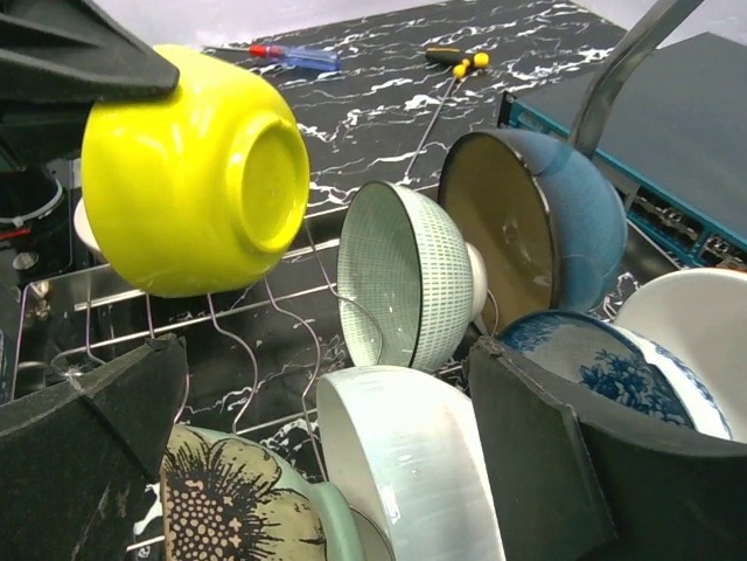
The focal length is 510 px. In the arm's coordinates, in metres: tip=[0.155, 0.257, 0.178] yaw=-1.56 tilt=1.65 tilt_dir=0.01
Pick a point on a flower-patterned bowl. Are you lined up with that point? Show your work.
Flower-patterned bowl: pixel (229, 501)
Going straight down, the gripper lands at: (332, 425)
Gap right in the picture ≈ -0.031 m
Gap up in the picture ≈ -0.031 m
Picture right, in the arm's axes = (cos(yaw), sin(yaw)) = (cos(-1.56), sin(-1.56)) = (0.011, -1.000)
Picture up, in the arm's axes = (-sin(yaw), cos(yaw)) = (1.000, 0.011)
Move = gap right × picture right + gap up × picture up = -0.031 × (0.011, -1.000) + (-0.031) × (1.000, 0.011) = (-0.031, 0.031) m
Goal = tip + move = (0.155, 0.257) + (-0.031, 0.031) = (0.124, 0.288) m
Distance to move = √((-0.031)² + 0.031²) = 0.044 m
Lined up (within 0.02 m)? 0.044 ≥ 0.02, so no
